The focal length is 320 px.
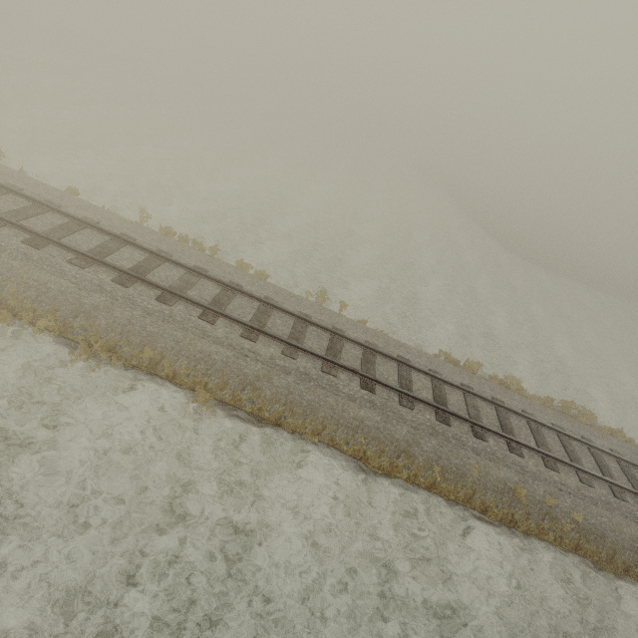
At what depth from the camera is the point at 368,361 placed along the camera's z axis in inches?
455

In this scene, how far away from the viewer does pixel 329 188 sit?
2973 centimetres

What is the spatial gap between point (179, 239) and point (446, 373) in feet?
41.0

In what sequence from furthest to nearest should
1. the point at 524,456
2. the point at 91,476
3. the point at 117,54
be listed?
1. the point at 117,54
2. the point at 524,456
3. the point at 91,476

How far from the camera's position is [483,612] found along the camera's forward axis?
25.3 feet

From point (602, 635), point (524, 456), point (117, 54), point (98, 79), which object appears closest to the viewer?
point (602, 635)

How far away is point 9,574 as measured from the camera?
5453 mm

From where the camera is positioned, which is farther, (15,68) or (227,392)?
(15,68)

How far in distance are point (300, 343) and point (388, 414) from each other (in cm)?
368

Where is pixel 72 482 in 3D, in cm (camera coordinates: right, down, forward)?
(-517, 344, 668)

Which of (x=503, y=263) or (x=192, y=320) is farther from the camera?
(x=503, y=263)

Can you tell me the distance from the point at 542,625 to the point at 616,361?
2374cm

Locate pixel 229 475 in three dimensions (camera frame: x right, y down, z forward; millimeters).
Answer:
(-2222, 3886, 7945)

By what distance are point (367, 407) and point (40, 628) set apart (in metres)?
8.14

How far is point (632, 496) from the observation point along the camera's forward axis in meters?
11.6

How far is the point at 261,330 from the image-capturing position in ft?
34.2

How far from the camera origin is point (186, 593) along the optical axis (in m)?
6.09

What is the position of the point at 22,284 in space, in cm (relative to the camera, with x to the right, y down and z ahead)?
(-817, -95, 879)

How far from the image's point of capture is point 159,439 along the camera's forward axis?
313 inches

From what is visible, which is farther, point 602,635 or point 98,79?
point 98,79

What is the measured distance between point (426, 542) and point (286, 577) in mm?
3924

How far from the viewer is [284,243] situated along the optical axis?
18.1 meters
